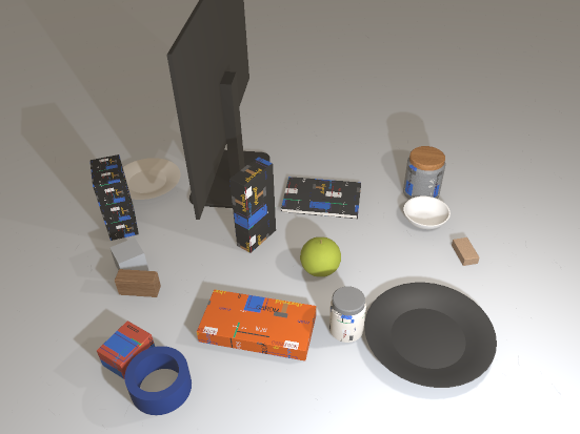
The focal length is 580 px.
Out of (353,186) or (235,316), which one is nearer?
(235,316)

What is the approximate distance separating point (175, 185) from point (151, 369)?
0.517m

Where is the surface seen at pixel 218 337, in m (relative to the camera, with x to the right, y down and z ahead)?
(-0.131, 0.222, 1.050)

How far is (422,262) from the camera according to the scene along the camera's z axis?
1.217m

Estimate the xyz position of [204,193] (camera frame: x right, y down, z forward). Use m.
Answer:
(-0.173, -0.047, 1.171)

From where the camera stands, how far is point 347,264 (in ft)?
3.990

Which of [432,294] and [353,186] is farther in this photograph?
[353,186]

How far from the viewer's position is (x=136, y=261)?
3.856 ft

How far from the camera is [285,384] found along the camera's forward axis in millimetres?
1006

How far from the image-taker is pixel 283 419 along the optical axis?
956 millimetres

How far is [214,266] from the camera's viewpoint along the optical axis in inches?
47.97

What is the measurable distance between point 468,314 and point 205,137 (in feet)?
2.021

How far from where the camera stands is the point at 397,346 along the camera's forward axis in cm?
105.6

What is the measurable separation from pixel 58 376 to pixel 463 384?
28.03 inches

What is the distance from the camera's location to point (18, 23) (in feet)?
7.082

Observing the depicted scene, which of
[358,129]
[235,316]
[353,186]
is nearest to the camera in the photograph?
[235,316]

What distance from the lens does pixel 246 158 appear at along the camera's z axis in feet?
4.874

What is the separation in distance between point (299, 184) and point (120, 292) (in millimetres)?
497

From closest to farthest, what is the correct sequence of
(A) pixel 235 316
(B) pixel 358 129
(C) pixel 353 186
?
(A) pixel 235 316, (C) pixel 353 186, (B) pixel 358 129

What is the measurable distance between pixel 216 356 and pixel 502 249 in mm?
648

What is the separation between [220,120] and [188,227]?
0.253m

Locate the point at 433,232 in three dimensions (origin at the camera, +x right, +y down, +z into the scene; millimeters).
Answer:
(317, 35, 1282)

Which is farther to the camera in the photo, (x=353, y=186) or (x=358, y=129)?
(x=358, y=129)
